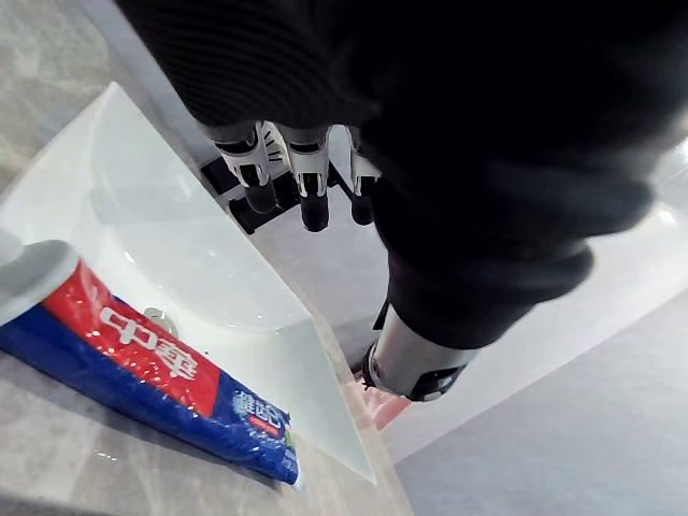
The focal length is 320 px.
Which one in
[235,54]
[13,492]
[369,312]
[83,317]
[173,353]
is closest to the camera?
[235,54]

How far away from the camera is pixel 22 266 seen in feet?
0.333

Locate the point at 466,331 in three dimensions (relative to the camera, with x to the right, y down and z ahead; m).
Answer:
(0.027, 0.015, 0.077)

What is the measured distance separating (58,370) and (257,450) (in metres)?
0.106

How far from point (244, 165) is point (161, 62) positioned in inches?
3.09

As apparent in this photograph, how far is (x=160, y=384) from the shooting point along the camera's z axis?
0.130m

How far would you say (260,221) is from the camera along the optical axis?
0.502 meters

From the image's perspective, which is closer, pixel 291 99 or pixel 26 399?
pixel 291 99

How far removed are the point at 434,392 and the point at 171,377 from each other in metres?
0.109

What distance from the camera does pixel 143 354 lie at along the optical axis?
0.129 metres

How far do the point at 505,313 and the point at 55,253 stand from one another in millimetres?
139

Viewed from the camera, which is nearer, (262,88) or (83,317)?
(262,88)

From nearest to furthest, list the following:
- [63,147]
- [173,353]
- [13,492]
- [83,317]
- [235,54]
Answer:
[235,54] → [13,492] → [83,317] → [173,353] → [63,147]

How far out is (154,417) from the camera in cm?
12.9

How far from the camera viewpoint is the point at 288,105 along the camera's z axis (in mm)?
71

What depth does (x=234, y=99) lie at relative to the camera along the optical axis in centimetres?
7.2

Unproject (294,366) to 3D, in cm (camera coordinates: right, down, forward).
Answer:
(-8.9, 14.6, 49.2)

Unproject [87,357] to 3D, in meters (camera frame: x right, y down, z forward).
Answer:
(-0.087, 0.029, 0.106)

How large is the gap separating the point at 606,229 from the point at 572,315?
3.630ft

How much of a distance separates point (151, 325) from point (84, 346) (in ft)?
0.118

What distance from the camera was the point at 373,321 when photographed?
71.1 centimetres

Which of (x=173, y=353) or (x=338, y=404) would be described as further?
(x=338, y=404)

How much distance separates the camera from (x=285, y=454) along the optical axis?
19.6 centimetres
